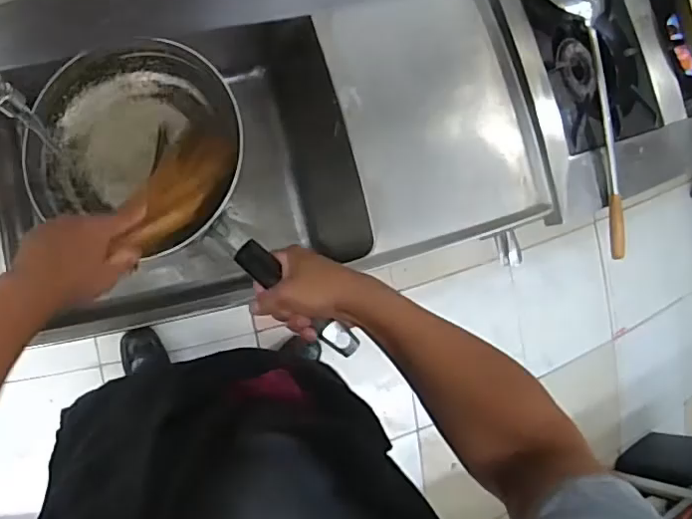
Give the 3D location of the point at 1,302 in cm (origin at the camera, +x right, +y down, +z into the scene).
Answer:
(-28.9, 4.4, 46.5)

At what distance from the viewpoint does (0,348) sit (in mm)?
445

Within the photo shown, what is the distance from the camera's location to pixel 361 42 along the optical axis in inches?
30.83

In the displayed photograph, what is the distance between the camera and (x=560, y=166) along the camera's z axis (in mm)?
957

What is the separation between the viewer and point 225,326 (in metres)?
1.437

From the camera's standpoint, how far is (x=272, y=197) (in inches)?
39.64

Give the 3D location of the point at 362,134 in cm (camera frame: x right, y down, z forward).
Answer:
(2.4, -15.8, 78.8)

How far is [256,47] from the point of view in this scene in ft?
3.070

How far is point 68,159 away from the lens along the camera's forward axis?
714mm

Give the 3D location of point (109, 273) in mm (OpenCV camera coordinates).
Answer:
(-225, 16, 560)

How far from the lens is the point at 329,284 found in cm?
59.7

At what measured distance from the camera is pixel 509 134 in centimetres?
85.7
